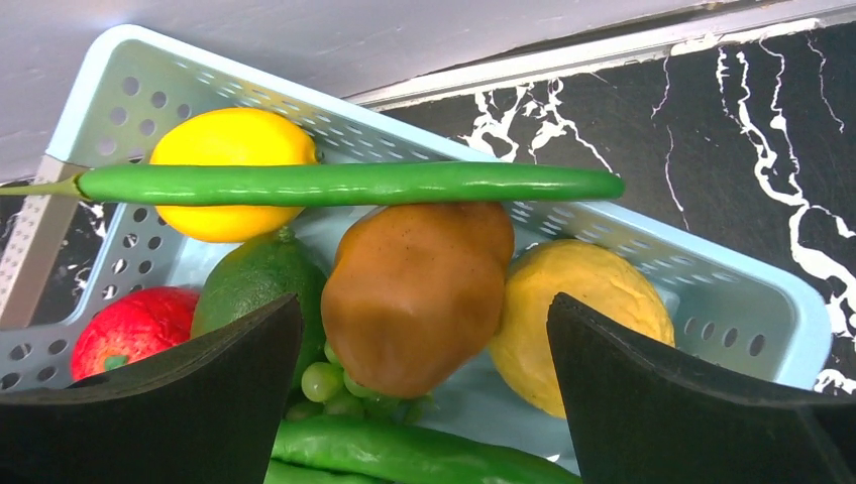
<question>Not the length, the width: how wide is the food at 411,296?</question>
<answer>6.5 cm</answer>
